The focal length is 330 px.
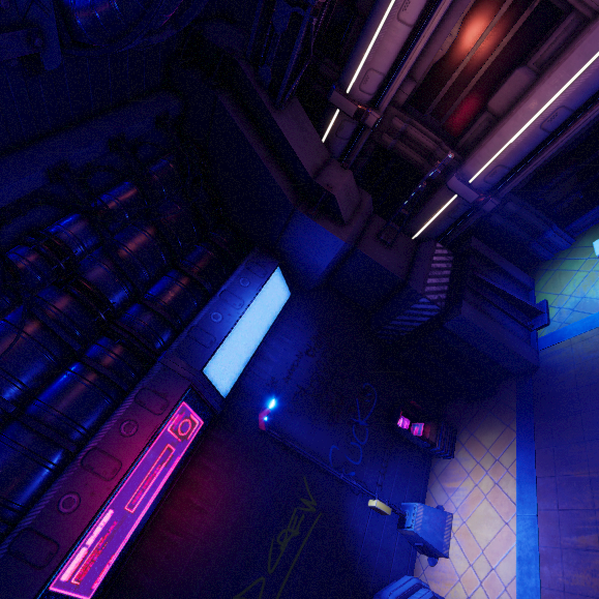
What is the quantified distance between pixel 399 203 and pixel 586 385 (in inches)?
332

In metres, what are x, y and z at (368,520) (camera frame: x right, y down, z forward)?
(1.94, 6.22, 9.10)

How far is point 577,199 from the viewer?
1076 centimetres

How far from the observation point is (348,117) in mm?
10739

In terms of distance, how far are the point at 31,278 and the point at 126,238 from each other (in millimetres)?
2547

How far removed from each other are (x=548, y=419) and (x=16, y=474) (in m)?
11.7

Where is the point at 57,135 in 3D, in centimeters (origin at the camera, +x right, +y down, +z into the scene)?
(-477, -323, 663)

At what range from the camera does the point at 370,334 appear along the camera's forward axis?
12670 mm

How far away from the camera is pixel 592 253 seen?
1014 centimetres

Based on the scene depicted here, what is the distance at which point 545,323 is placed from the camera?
9.95 meters

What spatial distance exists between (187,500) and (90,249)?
6170 mm

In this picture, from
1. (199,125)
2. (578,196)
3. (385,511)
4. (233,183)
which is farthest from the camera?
(578,196)

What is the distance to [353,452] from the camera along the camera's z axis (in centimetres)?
995

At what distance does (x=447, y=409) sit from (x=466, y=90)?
10299 millimetres

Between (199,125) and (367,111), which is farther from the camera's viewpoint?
(367,111)

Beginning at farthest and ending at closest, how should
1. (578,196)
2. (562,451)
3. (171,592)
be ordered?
1. (578,196)
2. (562,451)
3. (171,592)

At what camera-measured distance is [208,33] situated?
27.4ft

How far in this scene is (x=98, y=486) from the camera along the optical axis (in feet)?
20.9

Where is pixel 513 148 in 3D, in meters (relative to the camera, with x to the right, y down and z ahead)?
(6.04, -4.24, 9.46)

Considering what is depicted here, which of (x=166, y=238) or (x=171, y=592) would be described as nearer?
(x=171, y=592)

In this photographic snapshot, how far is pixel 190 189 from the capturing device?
31.4ft

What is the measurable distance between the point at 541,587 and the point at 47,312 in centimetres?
1116
